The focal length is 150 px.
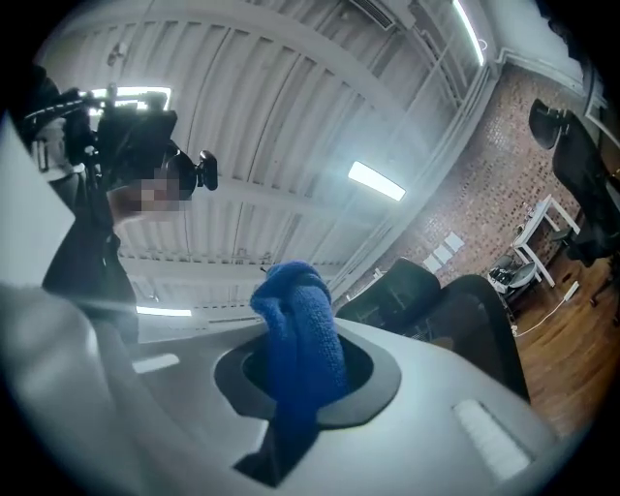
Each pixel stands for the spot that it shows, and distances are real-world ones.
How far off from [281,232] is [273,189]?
80.2cm

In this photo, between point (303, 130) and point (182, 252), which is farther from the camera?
point (182, 252)

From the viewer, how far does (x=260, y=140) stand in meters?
1.34

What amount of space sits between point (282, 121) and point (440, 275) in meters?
3.16

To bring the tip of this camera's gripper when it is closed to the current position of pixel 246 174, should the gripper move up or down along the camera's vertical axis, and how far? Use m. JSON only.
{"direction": "up", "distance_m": 0.897}

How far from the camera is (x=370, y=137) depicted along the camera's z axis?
166.5 cm

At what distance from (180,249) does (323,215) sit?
230.4 cm

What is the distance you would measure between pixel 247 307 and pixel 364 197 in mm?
4102

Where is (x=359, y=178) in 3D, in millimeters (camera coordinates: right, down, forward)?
(524, -725, 1461)

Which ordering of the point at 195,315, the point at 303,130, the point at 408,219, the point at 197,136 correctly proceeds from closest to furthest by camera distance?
the point at 197,136 → the point at 303,130 → the point at 408,219 → the point at 195,315

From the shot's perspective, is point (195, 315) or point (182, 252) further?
point (195, 315)

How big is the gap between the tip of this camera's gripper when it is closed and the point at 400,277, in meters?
0.36

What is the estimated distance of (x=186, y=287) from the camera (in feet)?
8.04

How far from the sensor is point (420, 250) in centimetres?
230.4

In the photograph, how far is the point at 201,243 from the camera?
1.96 m

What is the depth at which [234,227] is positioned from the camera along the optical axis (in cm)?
201.2

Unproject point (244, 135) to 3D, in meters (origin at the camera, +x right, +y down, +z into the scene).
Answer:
(-0.697, -1.155, 1.235)

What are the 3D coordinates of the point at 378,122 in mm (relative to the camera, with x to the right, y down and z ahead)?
(908, -1674, 1536)

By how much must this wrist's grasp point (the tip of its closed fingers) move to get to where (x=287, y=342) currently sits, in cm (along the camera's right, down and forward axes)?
(-0.6, -0.1, -3.7)

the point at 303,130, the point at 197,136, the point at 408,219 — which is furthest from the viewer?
the point at 408,219

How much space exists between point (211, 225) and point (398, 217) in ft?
10.48

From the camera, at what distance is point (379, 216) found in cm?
278.2

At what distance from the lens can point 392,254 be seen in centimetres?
278.8

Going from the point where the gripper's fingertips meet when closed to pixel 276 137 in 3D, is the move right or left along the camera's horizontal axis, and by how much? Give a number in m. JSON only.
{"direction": "left", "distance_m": 0.377}

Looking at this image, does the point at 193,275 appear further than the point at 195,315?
No

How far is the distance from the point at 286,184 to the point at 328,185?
633mm

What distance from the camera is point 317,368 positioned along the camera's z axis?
6.0 cm
